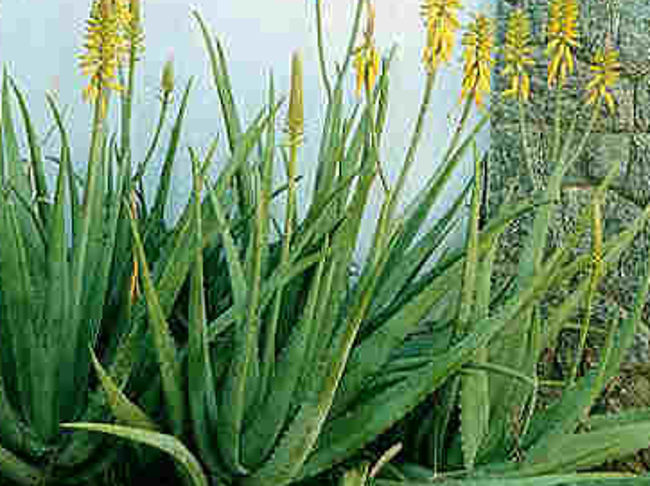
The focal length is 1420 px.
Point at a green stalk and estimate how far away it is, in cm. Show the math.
Location: (595, 262)
Edges: (573, 381), (595, 108)
Size in the image = √((595 - 573)² + (381 - 108)²) = 274 px
Actual size ≈ 43.4 cm
Depth = focal length × actual size / size in the image = 1420 × 43.4 / 274 = 224.9 cm
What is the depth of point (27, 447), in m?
2.136
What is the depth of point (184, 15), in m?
3.067
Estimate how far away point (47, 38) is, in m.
3.019
